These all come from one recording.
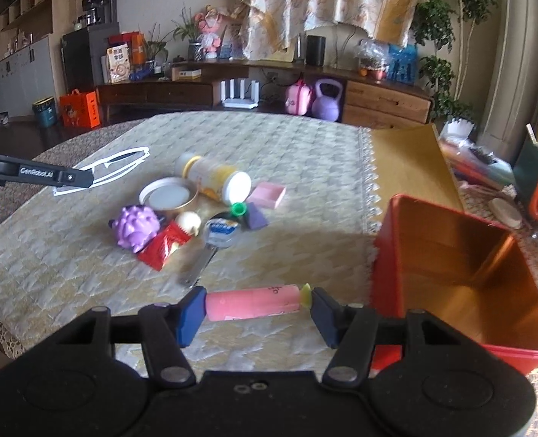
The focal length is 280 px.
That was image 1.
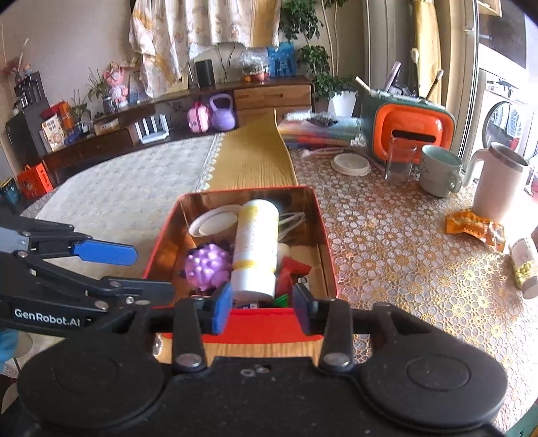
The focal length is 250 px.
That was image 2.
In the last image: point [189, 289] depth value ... 28.9cm
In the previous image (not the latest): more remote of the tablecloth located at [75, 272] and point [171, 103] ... Point [171, 103]
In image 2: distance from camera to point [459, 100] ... 101.4cm
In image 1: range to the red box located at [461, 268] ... 29.2cm
